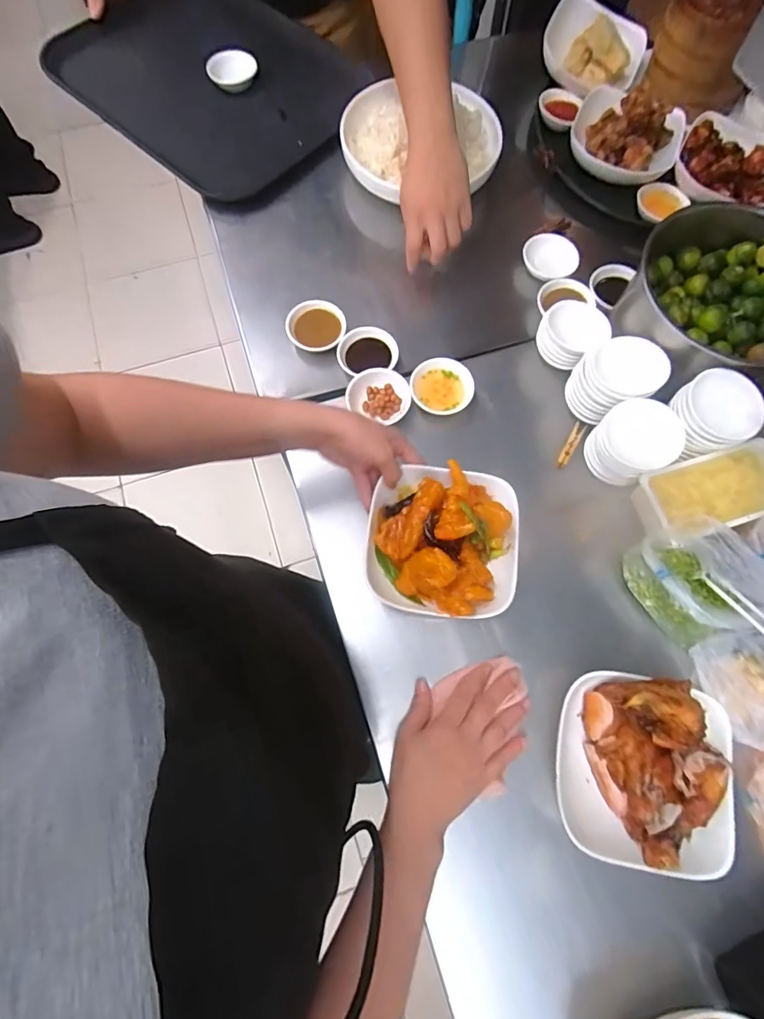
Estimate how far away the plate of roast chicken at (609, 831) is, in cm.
40.4
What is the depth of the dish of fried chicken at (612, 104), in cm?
67.4
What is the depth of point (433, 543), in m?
0.428
